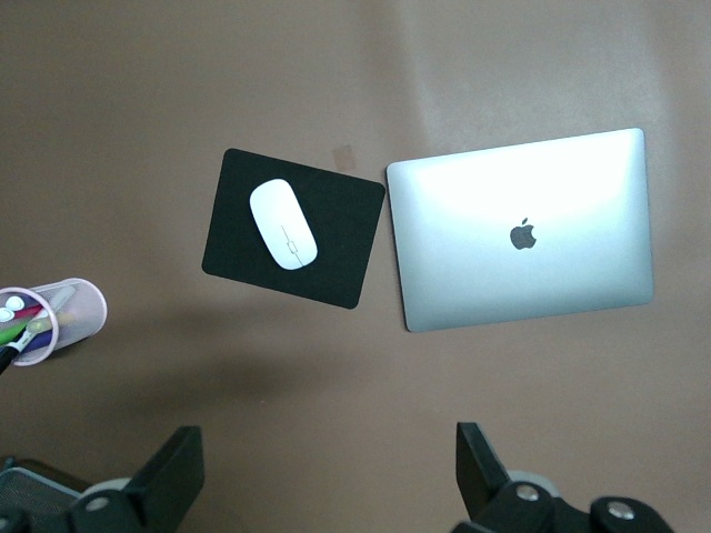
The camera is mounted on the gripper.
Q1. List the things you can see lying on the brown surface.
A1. There is a closed laptop, a white mouse on a black mouse pad, and a cup holding pens.

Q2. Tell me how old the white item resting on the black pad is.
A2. I can't tell its age from the photo.

Q3. How far away does the surface at (x=274, y=368) sit from the point where this was shot in millimeters? Use a full sentence.
A3. The image puts the surface at (x=274, y=368) at a depth of 563 mm.

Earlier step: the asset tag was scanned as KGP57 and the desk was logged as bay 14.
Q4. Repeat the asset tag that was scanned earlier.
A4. KGP57

Q5. Please report the distance between the lens and the closed silver-grey laptop near (x=522, y=244). Answer in millimeters. Use a full sentence.
A5. Seen from the camera, the closed silver-grey laptop near (x=522, y=244) lies at a depth of 520 mm.

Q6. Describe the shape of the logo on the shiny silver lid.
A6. An apple with a bite missing

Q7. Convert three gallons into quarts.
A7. Three gallons is twelve quarts.

